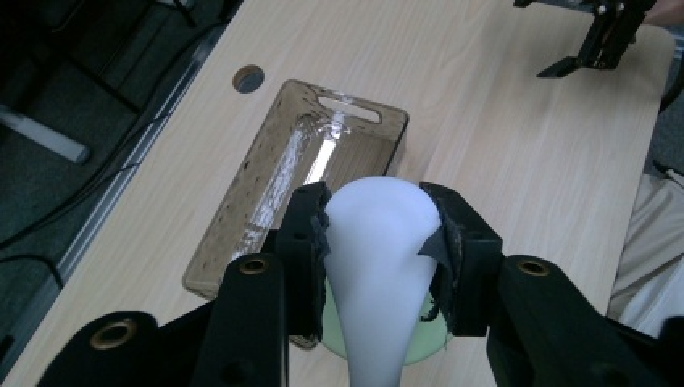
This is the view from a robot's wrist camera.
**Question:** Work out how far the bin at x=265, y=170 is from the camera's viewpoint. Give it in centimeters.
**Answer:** Roughly 44.1 centimeters.

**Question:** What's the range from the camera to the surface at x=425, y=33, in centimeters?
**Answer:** Estimated at 49.7 centimeters.

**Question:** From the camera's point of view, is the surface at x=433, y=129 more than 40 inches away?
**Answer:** No

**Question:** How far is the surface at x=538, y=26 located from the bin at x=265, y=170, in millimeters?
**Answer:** 416 millimeters

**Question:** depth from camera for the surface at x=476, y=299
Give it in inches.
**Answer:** Looks like 3.1 inches.

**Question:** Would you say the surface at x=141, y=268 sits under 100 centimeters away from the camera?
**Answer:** Yes

